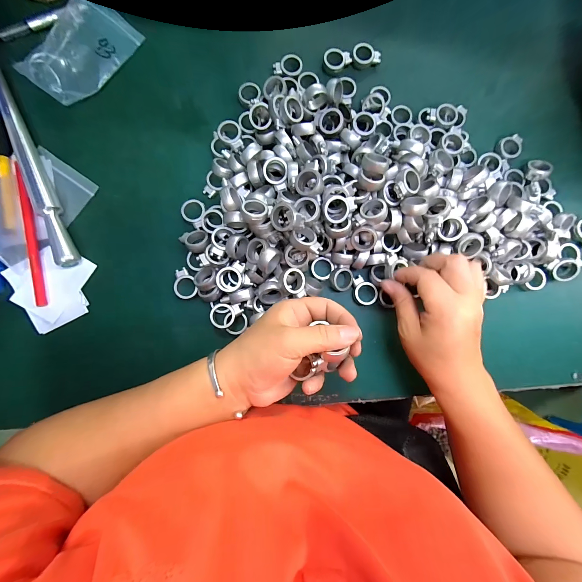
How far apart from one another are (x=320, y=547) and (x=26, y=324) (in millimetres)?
343

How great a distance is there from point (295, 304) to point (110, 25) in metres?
0.381

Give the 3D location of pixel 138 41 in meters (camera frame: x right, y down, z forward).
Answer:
(-0.177, -0.289, 0.322)

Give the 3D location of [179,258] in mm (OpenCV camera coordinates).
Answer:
(-122, -36, 303)

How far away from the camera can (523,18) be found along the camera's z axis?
1.145 feet

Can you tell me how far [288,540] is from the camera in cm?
14.8

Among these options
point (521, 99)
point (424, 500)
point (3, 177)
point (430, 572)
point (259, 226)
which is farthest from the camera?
point (521, 99)

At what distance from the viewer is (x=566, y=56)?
35.1 centimetres

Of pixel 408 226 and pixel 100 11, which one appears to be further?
pixel 100 11

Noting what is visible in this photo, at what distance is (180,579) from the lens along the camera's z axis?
0.378ft

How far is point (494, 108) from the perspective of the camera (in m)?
0.350

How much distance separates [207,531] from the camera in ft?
0.446

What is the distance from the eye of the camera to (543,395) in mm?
963

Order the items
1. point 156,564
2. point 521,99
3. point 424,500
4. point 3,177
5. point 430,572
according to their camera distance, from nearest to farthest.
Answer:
point 156,564 → point 430,572 → point 424,500 → point 3,177 → point 521,99

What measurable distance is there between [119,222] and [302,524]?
322 mm

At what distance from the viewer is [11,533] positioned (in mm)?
138

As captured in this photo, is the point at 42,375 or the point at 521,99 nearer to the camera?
the point at 42,375

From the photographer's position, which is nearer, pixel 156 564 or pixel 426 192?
pixel 156 564

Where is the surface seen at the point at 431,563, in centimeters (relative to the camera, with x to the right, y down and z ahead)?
(7.7, 15.0, 15.3)

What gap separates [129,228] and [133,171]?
0.066 metres

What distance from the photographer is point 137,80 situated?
317 mm

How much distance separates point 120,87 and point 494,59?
0.458 m

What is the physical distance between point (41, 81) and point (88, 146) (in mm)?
79
